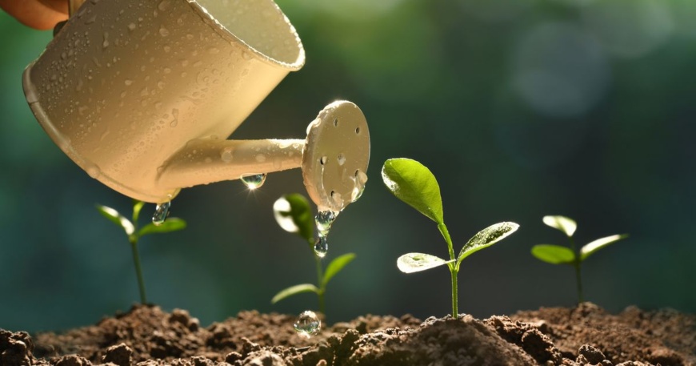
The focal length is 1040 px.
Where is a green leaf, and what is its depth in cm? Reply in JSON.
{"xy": [414, 187], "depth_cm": 34.6}
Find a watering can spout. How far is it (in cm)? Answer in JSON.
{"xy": [312, 154], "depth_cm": 32.8}
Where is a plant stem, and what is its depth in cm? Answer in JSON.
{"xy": [451, 267], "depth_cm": 34.3}
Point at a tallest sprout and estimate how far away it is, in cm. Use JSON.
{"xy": [431, 207], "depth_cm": 34.7}
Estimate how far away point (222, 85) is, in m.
0.347
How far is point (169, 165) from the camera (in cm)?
36.3
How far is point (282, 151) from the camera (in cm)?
34.5
